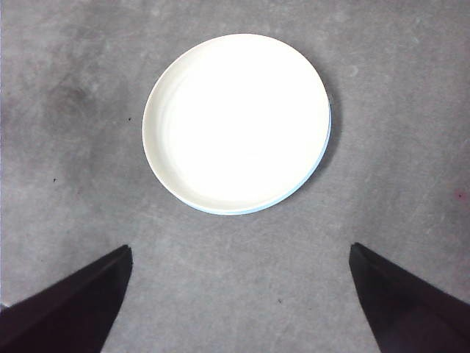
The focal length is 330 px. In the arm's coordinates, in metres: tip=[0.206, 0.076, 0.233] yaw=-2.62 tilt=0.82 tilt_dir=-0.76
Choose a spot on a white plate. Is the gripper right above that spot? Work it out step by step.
White plate: at (236, 121)
Spot straight below the gripper: (305, 292)
Offset right in the image ~ -0.064 m
Offset up in the image ~ 0.183 m
Image right, in the arm's axes = (cos(yaw), sin(yaw)) = (cos(-2.62), sin(-2.62)) = (-0.867, -0.498)
Image up, in the arm's axes = (-sin(yaw), cos(yaw)) = (0.498, -0.867)
Move = offset right * image right + offset up * image up = -0.064 * (-0.867, -0.498) + 0.183 * (0.498, -0.867) = (0.147, -0.127) m
Target = tip + move = (0.206, 0.076) + (0.147, -0.127) = (0.353, -0.051) m
Length of the move = sqrt(0.147**2 + (-0.127)**2) = 0.194 m
Lined up (within 0.02 m)? 0.194 >= 0.02, so no
